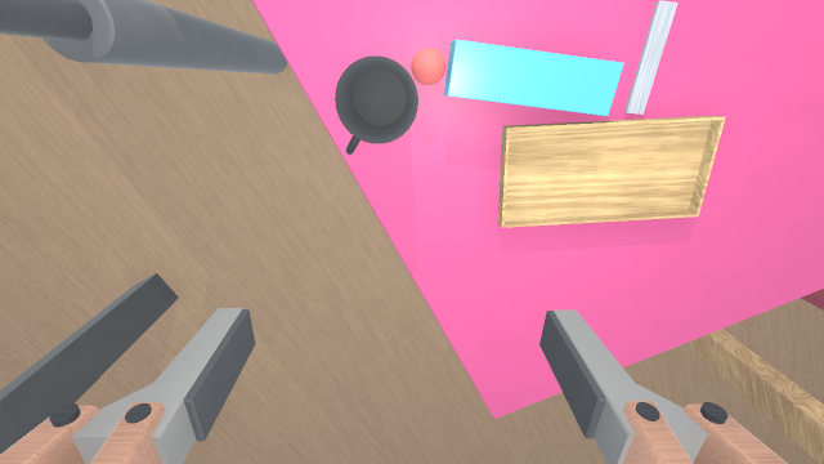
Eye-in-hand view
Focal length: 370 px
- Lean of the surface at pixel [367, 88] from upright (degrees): 90
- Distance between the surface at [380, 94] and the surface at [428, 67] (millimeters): 78
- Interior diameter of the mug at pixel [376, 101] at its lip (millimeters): 87
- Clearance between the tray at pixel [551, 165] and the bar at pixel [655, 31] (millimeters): 7
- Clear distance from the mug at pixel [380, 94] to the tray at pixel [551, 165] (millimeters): 132
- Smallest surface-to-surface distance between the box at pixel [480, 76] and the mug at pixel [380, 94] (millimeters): 42
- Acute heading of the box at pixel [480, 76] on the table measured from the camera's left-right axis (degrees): 7
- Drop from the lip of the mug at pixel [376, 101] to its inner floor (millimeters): 94
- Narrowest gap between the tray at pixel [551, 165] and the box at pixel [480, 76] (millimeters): 10
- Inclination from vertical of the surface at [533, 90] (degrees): 90
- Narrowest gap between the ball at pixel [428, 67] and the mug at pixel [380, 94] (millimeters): 11
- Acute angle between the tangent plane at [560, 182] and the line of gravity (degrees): 90
